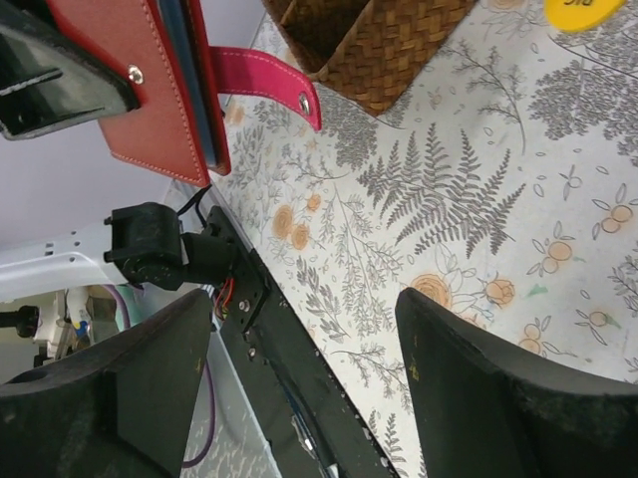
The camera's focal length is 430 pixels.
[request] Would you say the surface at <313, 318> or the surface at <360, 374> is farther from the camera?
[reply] The surface at <313, 318>
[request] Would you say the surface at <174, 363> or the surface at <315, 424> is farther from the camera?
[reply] The surface at <315, 424>
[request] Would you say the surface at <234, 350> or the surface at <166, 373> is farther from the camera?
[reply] The surface at <234, 350>
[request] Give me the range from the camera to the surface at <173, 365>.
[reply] 10.5 centimeters
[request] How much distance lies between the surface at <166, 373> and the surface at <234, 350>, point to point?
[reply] 43.6 centimeters
